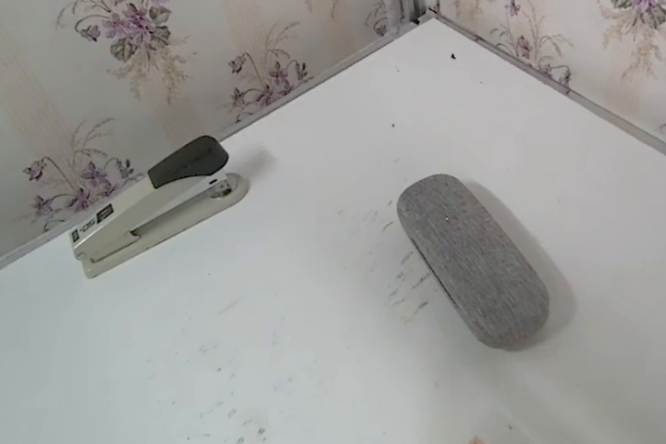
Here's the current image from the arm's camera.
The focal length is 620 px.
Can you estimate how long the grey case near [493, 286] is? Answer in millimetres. Around 155 millimetres
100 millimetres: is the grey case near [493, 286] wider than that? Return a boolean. False
